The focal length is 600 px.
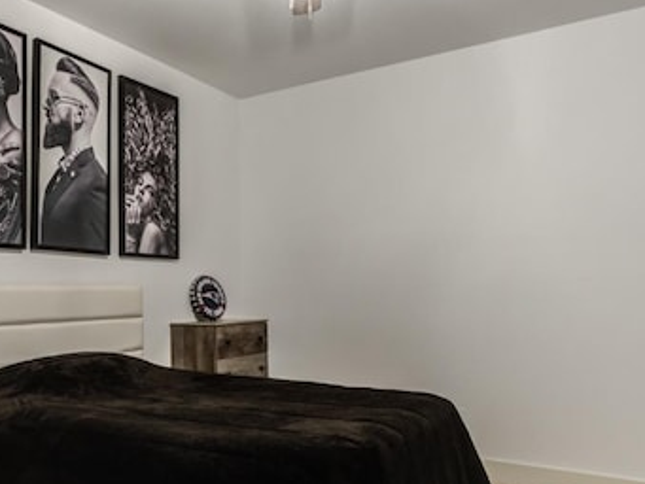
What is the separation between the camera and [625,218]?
11.8 ft

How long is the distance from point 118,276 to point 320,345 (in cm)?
157

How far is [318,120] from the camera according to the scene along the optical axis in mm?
4484

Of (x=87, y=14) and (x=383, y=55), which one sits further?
(x=383, y=55)

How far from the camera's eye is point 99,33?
11.3 ft

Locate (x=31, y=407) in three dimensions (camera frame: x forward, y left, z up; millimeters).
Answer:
(2072, 1081, -614)

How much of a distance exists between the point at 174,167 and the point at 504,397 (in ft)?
8.37

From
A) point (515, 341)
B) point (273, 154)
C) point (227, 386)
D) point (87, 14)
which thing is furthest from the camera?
point (273, 154)

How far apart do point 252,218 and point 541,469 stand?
2569 millimetres

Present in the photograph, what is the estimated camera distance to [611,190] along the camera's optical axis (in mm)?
3641

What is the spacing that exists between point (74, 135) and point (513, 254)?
2.66 m

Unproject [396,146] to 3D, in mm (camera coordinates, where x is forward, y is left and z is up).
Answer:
(4215, -464, 632)

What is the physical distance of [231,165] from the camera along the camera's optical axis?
4691 mm

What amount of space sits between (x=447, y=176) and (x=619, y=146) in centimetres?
93

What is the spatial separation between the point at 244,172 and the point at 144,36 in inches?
57.4

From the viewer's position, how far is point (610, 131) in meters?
3.66

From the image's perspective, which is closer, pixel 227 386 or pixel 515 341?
pixel 227 386

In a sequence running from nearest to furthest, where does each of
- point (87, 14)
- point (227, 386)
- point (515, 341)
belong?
point (227, 386), point (87, 14), point (515, 341)

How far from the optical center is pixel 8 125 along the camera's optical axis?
9.14ft

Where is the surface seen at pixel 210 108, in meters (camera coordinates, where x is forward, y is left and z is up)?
(4.50, 0.85, 0.99)

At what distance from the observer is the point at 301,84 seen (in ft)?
14.8

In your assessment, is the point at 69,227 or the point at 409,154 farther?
the point at 409,154

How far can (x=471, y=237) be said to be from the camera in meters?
3.96
